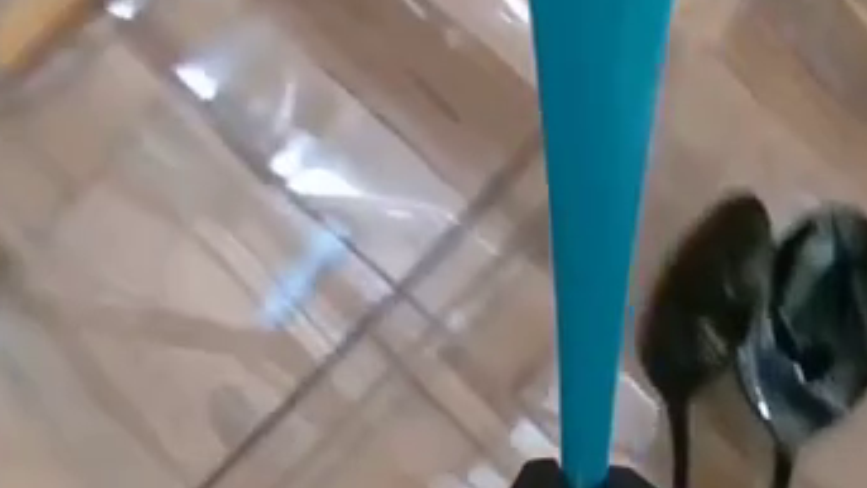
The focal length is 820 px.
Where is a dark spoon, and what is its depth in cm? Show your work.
Pixel: (820, 335)
Edges: (737, 362), (856, 404)
Apparent size = √((856 − 737)² + (404 − 362)²) = 126 px
True size ≈ 3.7 cm
Depth = focal length × true size / apparent size = 820 × 3.7 / 126 = 24.1 cm
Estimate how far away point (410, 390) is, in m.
0.28
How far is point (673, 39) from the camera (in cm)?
27.2
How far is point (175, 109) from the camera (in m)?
0.31
